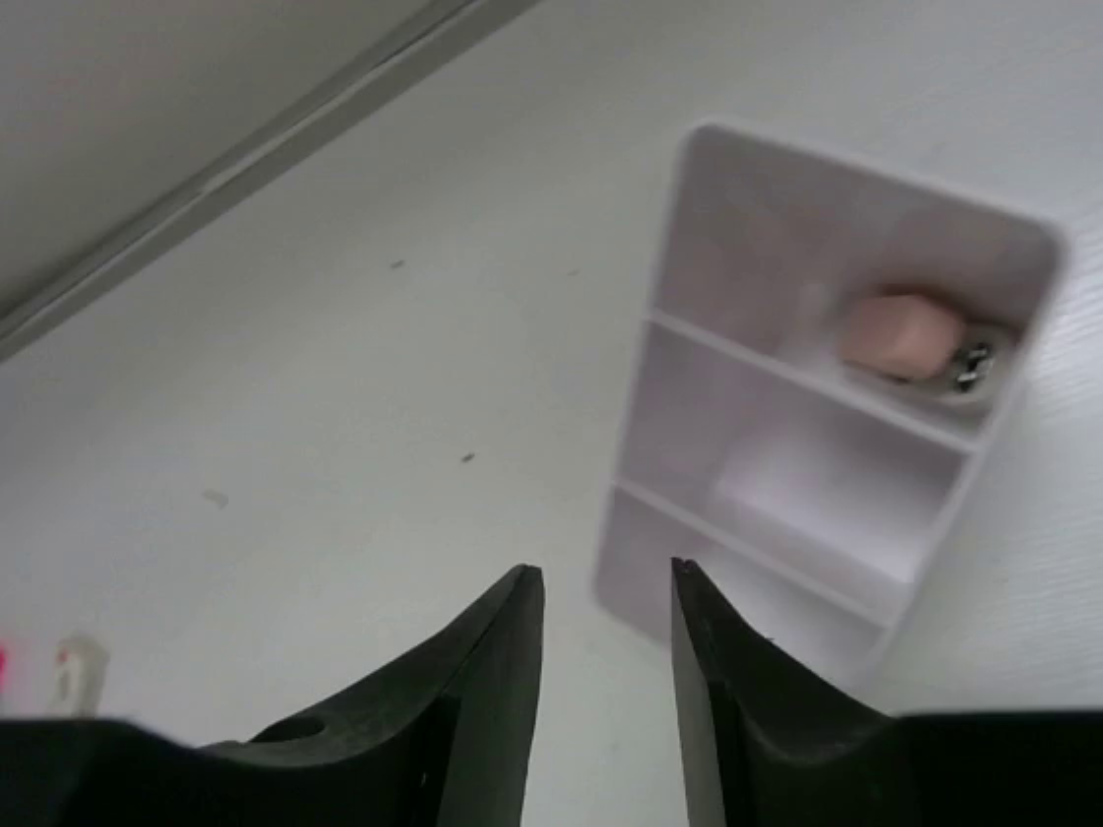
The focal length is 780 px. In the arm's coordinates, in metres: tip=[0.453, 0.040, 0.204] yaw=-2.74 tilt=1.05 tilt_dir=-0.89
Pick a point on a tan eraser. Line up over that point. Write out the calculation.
Tan eraser: pixel (903, 335)
Spot straight below the gripper: (817, 571)
Gap right in the picture: about 0.043 m
Gap up in the picture: about 0.071 m
Picture right, in the arm's axes = (cos(yaw), sin(yaw)) = (cos(-2.74), sin(-2.74)) = (-0.920, -0.391)
Picture up, in the arm's axes = (-sin(yaw), cos(yaw)) = (0.391, -0.920)
Move = gap right * picture right + gap up * picture up = 0.043 * (-0.920, -0.391) + 0.071 * (0.391, -0.920) = (-0.012, -0.082) m
New position = tip + move = (0.453, 0.040) + (-0.012, -0.082) = (0.441, -0.042) m
Length of the move = sqrt((-0.012)^2 + (-0.082)^2) = 0.083 m
Lined up already (within 0.02 m)? 0.083 >= 0.02, so no
